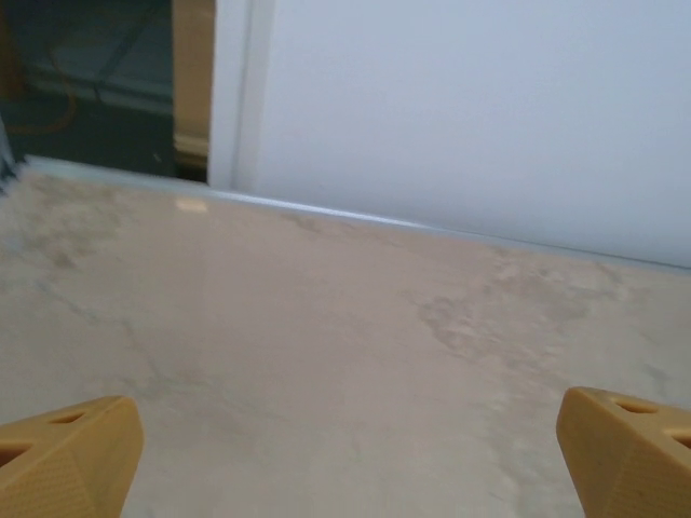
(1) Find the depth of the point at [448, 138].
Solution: 58.1 cm.
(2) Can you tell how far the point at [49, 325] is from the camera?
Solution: 34.8 cm.
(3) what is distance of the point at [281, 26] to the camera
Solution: 47.9 cm.
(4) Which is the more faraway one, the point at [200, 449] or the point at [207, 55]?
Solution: The point at [207, 55].
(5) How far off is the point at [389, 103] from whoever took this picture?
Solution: 54.4 cm.
